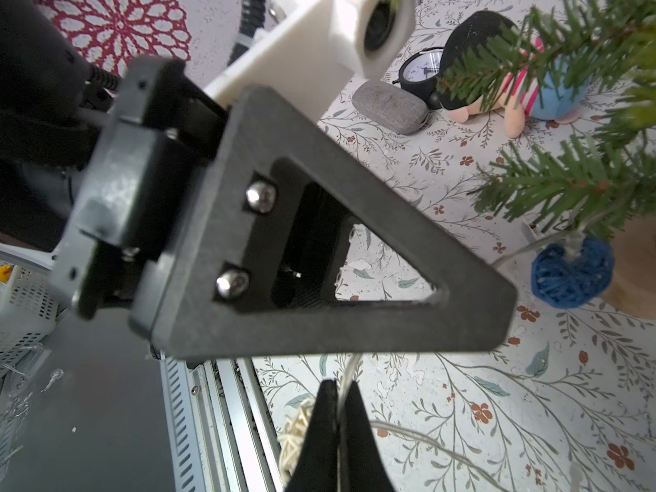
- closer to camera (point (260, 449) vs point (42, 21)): point (42, 21)
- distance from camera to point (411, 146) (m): 0.42
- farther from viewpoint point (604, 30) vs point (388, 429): point (388, 429)
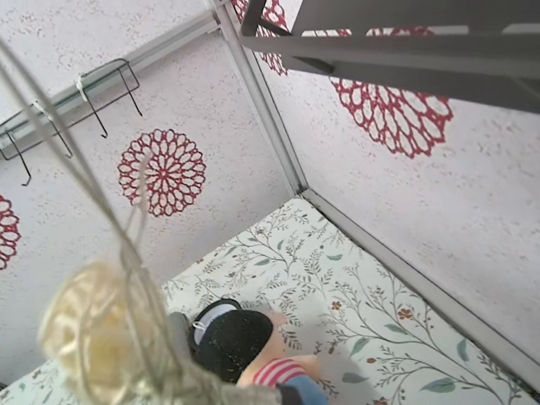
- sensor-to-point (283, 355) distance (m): 0.47
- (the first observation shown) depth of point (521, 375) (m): 0.24
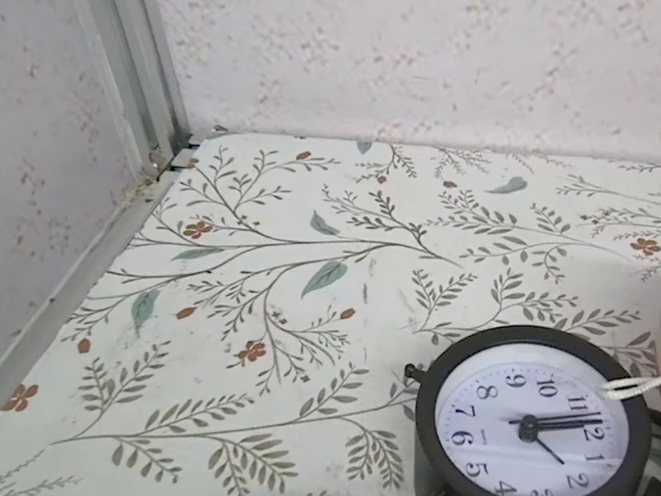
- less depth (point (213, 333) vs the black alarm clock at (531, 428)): black alarm clock at (531, 428)
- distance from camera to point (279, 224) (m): 0.40
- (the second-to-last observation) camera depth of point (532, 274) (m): 0.37
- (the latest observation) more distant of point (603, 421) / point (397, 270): point (397, 270)
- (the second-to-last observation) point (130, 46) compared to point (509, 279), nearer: point (509, 279)
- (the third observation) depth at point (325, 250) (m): 0.37
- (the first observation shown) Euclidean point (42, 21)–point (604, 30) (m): 0.22
